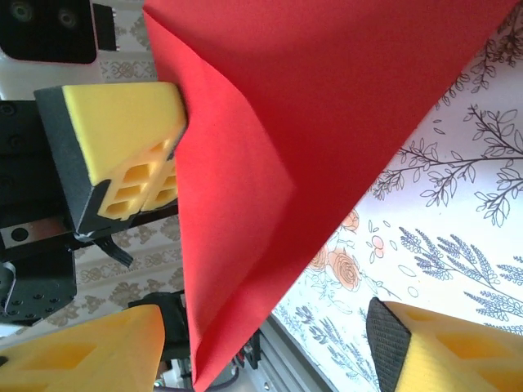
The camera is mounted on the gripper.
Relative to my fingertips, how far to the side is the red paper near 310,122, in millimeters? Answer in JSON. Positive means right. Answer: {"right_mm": 10}
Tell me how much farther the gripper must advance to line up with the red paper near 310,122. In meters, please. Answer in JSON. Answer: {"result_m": 0.009}
